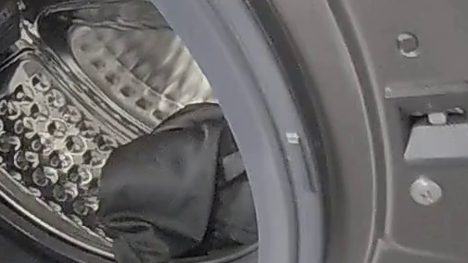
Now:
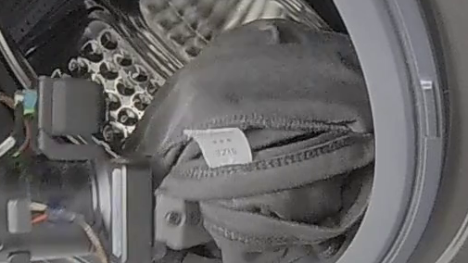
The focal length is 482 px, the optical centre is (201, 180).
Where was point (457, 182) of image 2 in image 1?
[346, 238]
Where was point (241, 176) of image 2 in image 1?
moved
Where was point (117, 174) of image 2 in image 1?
moved
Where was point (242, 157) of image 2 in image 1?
moved
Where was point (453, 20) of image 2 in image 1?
[315, 68]
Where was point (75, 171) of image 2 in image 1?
moved
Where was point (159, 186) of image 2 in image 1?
moved
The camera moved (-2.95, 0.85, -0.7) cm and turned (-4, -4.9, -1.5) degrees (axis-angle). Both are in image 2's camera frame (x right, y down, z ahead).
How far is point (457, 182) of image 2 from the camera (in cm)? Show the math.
Same point in image 1: (346, 238)
Lens distortion: too large to triangulate
Depth ≈ 15.0 cm
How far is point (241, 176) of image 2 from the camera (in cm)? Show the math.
Same point in image 1: it moved, so can't triangulate
Depth ≈ 20.5 cm
